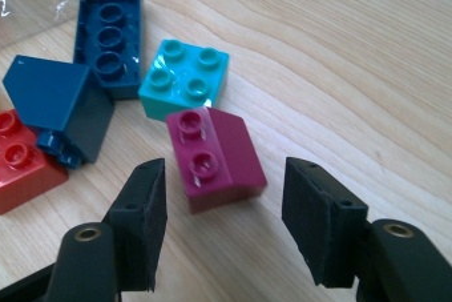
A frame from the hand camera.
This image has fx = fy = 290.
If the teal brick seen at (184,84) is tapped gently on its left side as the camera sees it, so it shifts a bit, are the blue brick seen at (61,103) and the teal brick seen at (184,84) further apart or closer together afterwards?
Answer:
Further apart.
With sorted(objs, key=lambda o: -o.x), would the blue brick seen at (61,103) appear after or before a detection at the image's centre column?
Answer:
After.
